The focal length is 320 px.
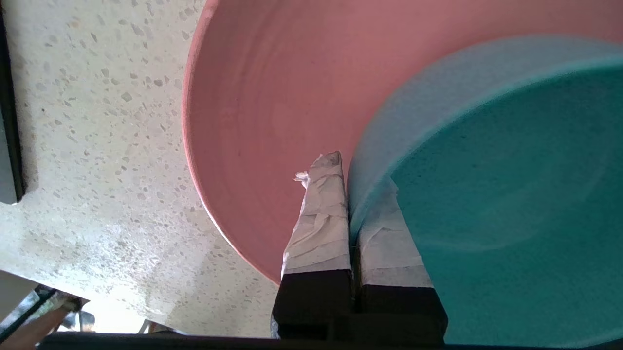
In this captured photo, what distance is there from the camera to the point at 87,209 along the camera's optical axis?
0.19 meters

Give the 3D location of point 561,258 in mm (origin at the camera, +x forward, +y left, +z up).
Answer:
(151, -118, -38)

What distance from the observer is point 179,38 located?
13.2 centimetres

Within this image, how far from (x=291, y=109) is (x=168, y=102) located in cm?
6.1

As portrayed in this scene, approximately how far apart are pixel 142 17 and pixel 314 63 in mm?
75

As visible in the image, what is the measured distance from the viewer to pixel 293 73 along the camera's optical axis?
128 mm

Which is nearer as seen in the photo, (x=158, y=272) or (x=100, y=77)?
(x=100, y=77)

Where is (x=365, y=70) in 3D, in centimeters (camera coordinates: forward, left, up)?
(12.8, -2.0, 4.4)

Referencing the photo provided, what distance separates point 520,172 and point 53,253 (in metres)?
0.30

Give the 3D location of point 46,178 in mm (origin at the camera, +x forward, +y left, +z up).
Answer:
(179, 157, 1)

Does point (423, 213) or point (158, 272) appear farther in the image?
point (158, 272)

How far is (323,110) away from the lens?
0.14 meters

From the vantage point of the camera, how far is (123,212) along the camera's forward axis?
18.9cm

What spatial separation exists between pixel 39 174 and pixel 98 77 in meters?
0.08

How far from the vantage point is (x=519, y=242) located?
0.529ft

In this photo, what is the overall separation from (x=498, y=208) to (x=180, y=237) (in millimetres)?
185

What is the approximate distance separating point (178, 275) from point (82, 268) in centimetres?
7.6

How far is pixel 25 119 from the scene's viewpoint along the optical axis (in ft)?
0.52

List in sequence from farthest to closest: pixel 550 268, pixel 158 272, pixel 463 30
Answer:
pixel 158 272
pixel 550 268
pixel 463 30

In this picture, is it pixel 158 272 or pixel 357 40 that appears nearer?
pixel 357 40

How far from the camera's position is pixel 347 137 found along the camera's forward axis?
144 mm

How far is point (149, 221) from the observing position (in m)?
0.19

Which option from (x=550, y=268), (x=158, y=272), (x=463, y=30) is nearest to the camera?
(x=463, y=30)
